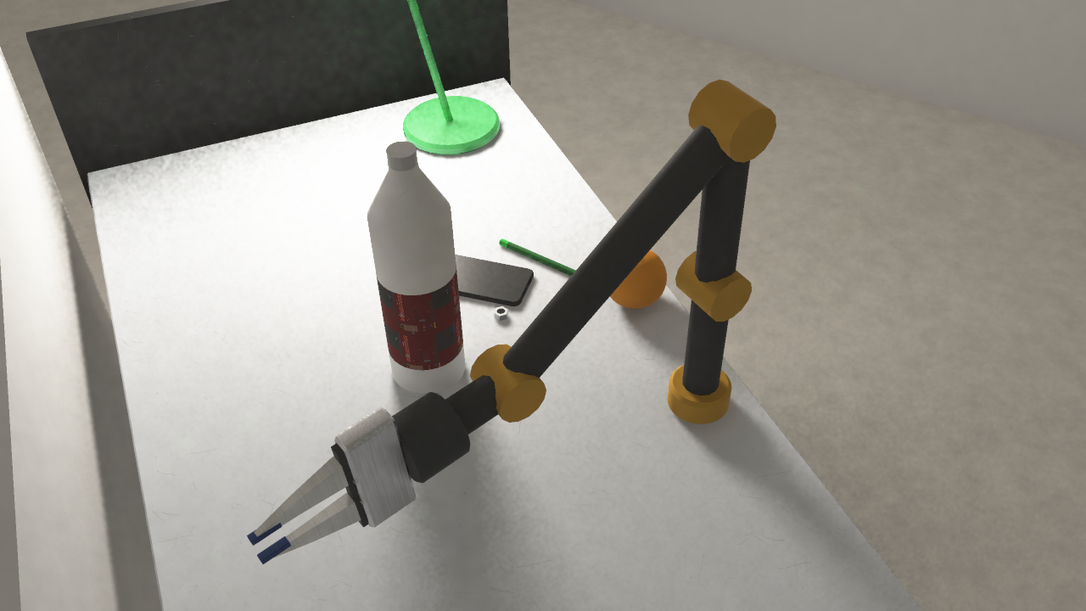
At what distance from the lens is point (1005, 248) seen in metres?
2.865

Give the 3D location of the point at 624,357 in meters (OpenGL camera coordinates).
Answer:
(0.098, -0.063, -1.246)

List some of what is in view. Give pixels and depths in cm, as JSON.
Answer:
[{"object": "bottle", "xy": [417, 275], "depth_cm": 108.4}, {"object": "pen", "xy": [536, 257], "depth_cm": 137.5}]

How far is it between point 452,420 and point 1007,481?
68.46 inches

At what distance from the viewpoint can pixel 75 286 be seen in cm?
144.4

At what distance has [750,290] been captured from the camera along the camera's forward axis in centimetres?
105.8

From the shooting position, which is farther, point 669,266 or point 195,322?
point 669,266

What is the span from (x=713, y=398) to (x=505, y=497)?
0.840 ft

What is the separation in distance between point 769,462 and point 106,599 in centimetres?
69.4

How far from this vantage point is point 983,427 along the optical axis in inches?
94.10

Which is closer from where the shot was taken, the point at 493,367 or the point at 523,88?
the point at 493,367

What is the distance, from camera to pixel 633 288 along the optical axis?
4.140 ft

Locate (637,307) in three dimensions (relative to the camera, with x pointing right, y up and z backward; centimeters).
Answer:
(11.8, -0.3, -128.7)

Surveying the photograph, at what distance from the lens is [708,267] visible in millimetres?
1028

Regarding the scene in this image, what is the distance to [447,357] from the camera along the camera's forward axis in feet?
3.874

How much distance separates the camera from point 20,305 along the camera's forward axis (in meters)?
1.019

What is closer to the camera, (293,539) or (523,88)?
(293,539)

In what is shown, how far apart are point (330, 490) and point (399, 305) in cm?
25.5
